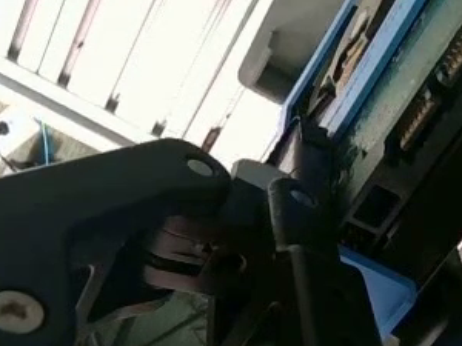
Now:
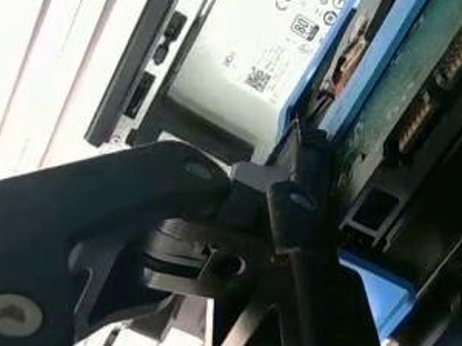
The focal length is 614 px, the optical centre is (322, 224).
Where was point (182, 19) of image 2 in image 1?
out of view
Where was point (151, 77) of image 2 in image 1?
out of view
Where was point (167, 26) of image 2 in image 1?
out of view
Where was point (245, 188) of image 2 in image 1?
on the gripper
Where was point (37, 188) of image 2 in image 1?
on the gripper
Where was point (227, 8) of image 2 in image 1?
out of view
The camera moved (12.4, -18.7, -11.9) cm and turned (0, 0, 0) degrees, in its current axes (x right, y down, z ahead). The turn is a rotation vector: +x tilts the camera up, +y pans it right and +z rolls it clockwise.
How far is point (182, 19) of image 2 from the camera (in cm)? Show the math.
Same point in image 1: out of view, so can't triangulate
Depth ≈ 27.8 cm
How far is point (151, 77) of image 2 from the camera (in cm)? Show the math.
Same point in image 1: out of view, so can't triangulate
Depth ≈ 29.3 cm
